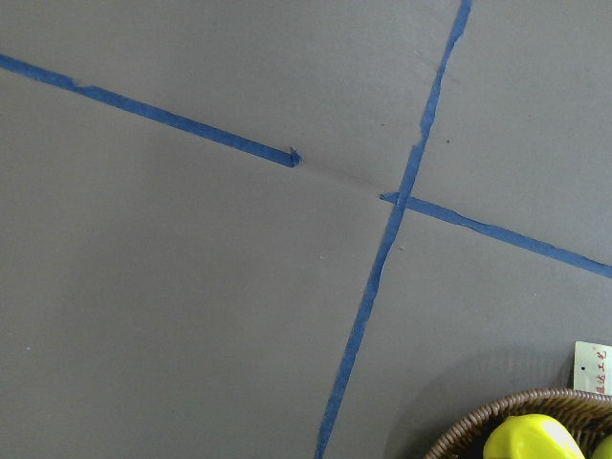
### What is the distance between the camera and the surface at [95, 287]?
334 mm, roughly.

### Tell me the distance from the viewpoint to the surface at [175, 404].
Looks like 337 mm.

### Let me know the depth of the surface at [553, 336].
It's roughly 360 mm from the lens.

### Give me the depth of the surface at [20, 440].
327 mm or so.

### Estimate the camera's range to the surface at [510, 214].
Maybe 361 mm.

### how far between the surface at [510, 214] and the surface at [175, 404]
Approximately 304 mm.

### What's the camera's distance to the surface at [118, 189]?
Close to 337 mm.

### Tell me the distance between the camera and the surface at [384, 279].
Somewhere near 351 mm.

